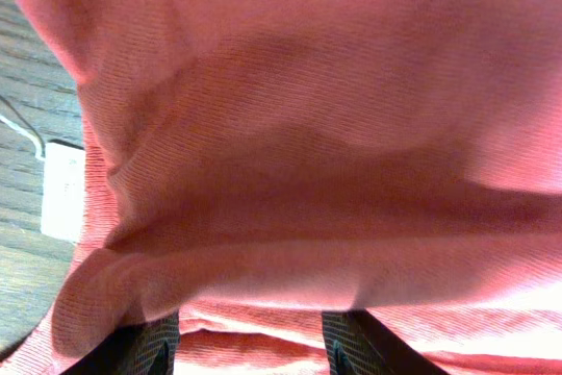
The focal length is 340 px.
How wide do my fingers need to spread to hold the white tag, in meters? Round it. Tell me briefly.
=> The estimated width of the white tag is 0.01 metres.
